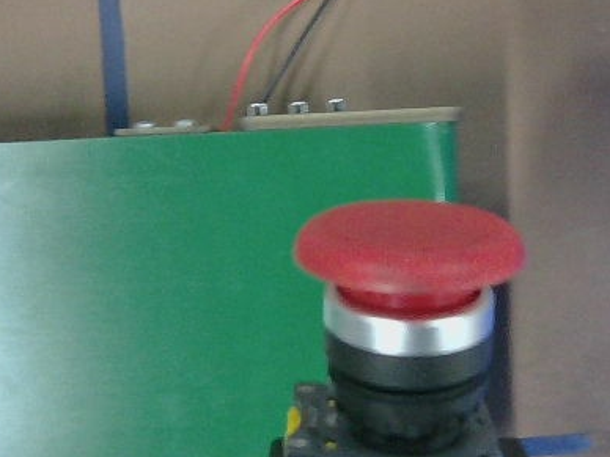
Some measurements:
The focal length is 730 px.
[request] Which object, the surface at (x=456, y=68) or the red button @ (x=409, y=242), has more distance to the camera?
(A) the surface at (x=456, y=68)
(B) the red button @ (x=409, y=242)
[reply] A
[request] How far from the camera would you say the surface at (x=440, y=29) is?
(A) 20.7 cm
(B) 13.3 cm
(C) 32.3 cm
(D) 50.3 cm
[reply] C
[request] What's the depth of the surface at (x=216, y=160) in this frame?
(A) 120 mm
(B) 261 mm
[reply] B
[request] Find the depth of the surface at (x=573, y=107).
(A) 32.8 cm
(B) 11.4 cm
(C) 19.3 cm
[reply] A
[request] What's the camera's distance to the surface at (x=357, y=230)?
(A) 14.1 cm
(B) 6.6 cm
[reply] A
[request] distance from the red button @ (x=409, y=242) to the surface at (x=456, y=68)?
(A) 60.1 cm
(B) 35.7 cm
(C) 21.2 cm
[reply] C
